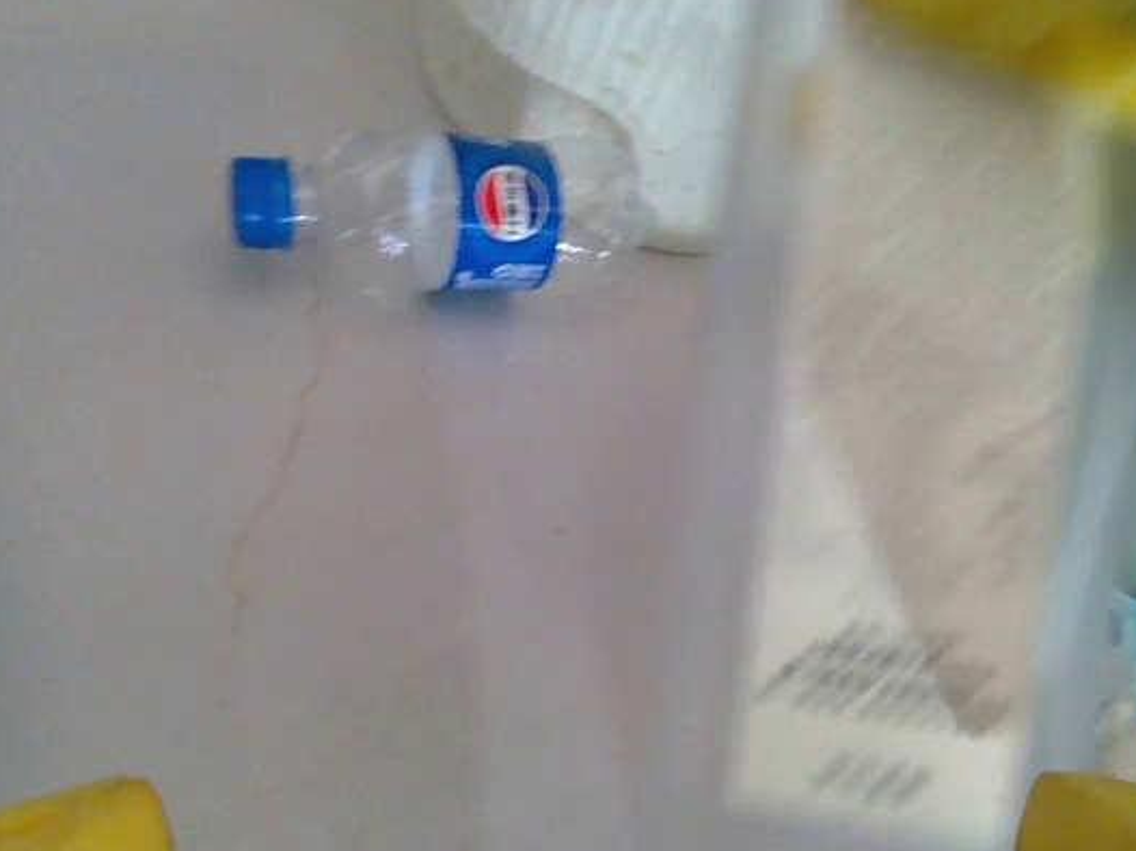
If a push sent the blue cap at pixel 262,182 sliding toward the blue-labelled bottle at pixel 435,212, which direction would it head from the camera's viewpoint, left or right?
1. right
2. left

1.

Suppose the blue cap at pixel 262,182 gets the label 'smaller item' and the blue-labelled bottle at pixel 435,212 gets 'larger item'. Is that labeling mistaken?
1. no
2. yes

1.

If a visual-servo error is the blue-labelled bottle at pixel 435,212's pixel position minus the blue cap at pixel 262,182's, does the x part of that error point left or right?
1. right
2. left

1.

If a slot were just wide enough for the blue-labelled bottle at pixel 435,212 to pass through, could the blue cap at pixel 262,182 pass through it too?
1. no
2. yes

2.

